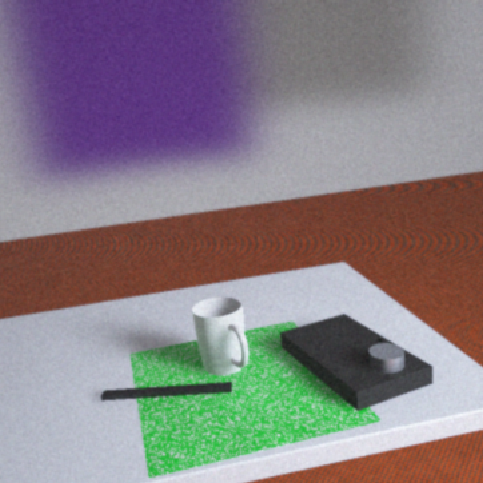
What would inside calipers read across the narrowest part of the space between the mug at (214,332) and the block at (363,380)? 6.7 centimetres
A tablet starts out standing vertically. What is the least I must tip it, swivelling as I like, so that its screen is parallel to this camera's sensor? 17 deg
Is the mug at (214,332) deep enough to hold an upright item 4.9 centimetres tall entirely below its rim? Yes
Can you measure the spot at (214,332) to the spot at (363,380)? 21.7 centimetres
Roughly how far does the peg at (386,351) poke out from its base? 2.0 centimetres
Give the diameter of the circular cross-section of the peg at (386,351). 4.6 centimetres
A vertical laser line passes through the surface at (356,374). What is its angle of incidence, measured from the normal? 0 deg
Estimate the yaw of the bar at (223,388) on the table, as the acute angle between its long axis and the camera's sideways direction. 1 deg
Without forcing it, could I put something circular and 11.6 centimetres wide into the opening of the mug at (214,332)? No
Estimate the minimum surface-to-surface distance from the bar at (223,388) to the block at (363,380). 11.3 centimetres
